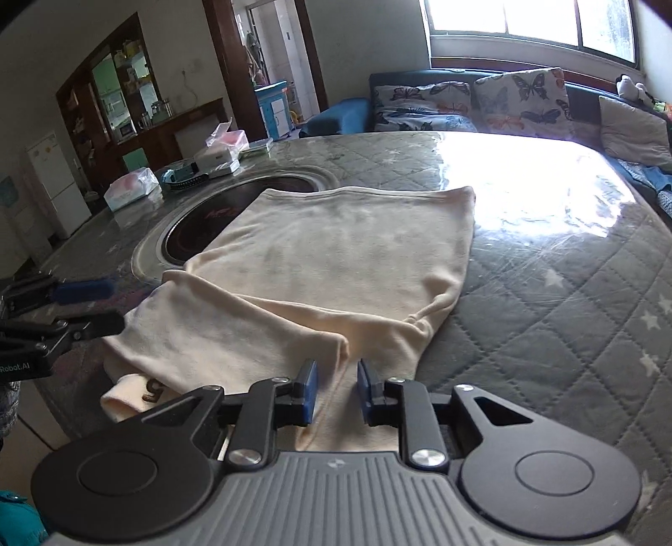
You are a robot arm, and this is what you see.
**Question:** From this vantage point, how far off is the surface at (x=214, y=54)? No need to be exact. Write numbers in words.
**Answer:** one hundred eighty-nine centimetres

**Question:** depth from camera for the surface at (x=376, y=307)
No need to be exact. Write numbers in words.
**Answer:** twenty-three centimetres

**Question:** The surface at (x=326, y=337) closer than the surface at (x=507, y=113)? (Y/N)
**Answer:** Y

